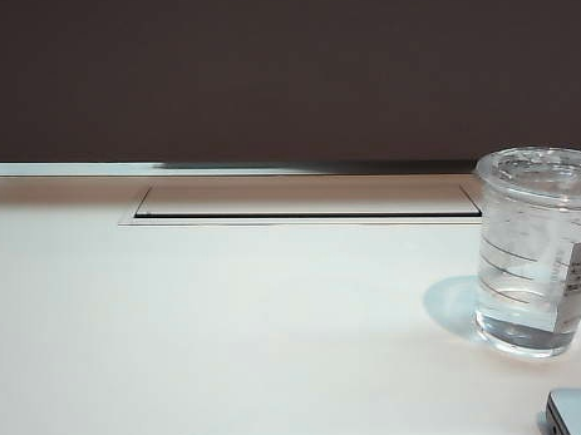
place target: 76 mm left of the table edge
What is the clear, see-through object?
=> a plastic cup
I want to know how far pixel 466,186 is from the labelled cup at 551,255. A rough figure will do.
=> About 0.37 m.
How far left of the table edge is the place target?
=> 76 mm
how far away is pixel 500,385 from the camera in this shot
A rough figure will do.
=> About 0.38 m.
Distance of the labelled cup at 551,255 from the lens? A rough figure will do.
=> About 0.37 m.
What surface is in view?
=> It is a smooth white tabletop with a dark panel behind it.
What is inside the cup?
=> clear liquid, likely water
